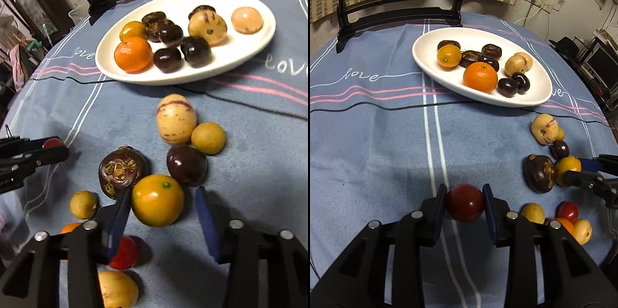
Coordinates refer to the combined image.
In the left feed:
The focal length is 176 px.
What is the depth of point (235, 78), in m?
0.160
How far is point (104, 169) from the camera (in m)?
0.142
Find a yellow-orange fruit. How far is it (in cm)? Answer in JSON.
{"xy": [157, 200], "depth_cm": 10.5}
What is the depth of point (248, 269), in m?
0.047
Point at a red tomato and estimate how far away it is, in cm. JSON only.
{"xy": [125, 253], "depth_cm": 11.0}
